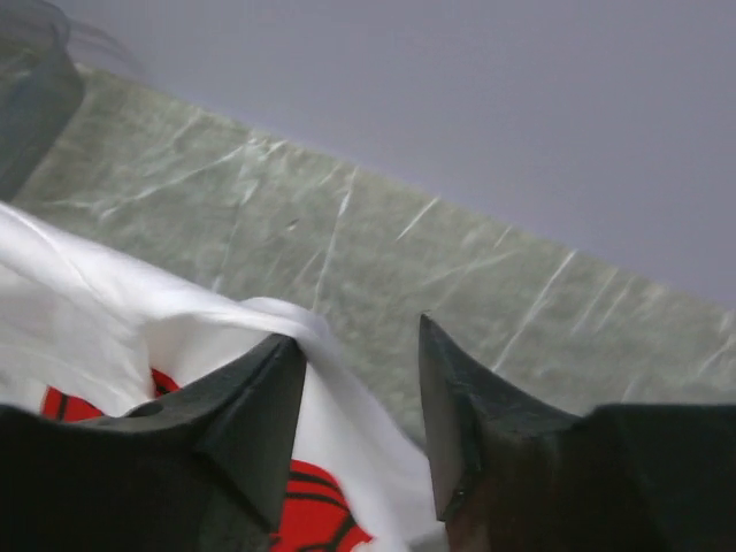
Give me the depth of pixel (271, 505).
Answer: 10.6 cm
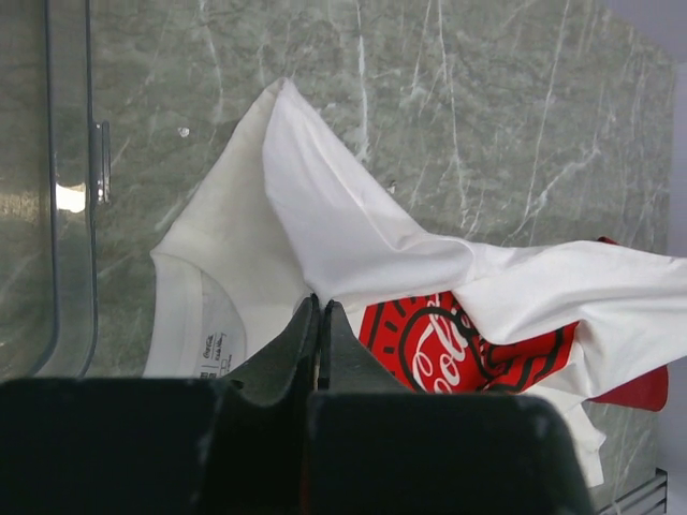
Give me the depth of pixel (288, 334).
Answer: 10.9 cm
